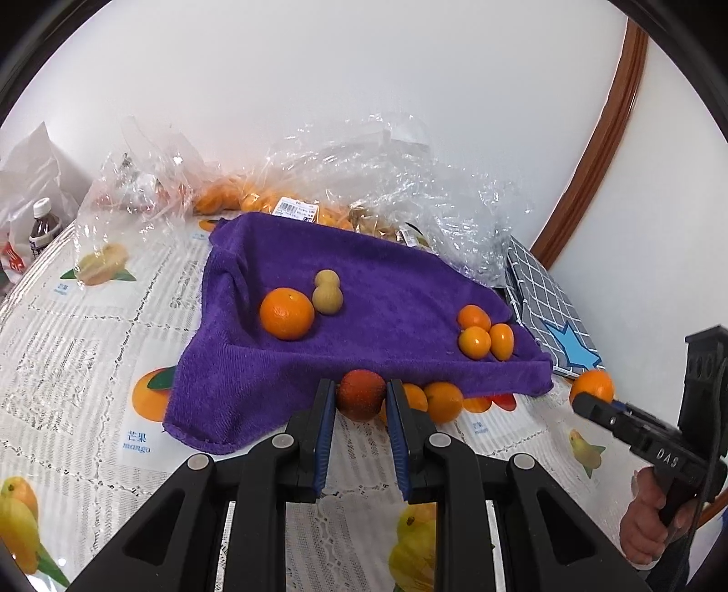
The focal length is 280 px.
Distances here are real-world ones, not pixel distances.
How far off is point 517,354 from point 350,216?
0.305m

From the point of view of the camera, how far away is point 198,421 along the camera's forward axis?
124mm

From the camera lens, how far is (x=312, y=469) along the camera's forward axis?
7.1 centimetres

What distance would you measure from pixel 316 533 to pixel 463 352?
0.219 metres

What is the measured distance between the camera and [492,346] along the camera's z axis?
0.955ft

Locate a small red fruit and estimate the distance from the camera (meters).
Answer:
(360, 394), 0.114 meters

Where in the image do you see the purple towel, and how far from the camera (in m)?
[386,292], 0.316 m

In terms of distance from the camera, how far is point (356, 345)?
0.751 feet

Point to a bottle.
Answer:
(43, 223)

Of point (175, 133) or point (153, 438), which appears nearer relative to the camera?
point (153, 438)

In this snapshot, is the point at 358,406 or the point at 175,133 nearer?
the point at 358,406

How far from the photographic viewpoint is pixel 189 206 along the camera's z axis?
0.275 metres

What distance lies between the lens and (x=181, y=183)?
0.251m

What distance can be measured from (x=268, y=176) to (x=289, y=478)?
397 millimetres

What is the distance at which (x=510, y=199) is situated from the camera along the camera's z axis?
323mm

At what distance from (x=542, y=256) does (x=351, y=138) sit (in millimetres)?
591

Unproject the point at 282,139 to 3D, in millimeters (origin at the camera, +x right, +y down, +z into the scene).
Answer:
(-120, -274, 362)

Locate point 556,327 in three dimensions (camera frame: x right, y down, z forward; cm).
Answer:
(35.1, 2.2, 41.1)

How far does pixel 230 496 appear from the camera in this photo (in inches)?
2.51

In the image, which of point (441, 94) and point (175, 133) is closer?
point (175, 133)
